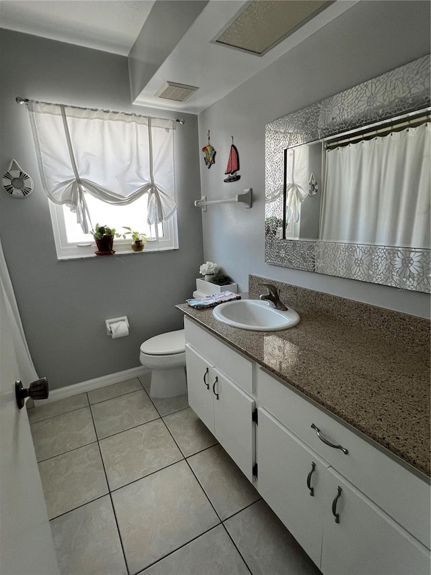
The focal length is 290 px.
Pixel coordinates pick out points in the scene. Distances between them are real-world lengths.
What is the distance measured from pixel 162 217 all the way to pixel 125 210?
30 cm

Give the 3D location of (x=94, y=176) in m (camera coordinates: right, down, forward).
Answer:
(-0.86, -0.80, 2.05)

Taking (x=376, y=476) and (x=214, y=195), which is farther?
(x=214, y=195)

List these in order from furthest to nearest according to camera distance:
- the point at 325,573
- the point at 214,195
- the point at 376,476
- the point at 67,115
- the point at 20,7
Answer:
the point at 214,195 > the point at 67,115 > the point at 20,7 > the point at 325,573 > the point at 376,476

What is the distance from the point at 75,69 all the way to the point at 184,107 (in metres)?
0.76

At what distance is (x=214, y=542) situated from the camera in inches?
49.3

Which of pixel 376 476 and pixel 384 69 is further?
pixel 384 69

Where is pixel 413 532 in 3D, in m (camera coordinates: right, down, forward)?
(0.48, 0.59, 0.70)

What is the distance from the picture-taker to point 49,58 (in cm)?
183

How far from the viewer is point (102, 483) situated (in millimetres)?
1547

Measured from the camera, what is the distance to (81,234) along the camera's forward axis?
221 centimetres

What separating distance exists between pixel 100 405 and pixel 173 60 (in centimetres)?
230

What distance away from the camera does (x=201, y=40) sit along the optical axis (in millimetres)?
1347

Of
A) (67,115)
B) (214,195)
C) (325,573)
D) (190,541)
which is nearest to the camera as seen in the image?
(325,573)

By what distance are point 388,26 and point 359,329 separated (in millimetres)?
1188

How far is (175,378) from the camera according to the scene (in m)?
2.24

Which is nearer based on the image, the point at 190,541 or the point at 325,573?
the point at 325,573

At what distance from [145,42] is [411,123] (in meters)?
1.57

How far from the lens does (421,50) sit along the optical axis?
100cm

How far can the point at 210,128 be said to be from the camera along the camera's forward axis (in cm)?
222

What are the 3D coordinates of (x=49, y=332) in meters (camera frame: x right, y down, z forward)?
(-1.24, 0.34, 2.14)

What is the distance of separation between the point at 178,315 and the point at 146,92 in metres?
1.74

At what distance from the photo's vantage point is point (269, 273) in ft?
6.10
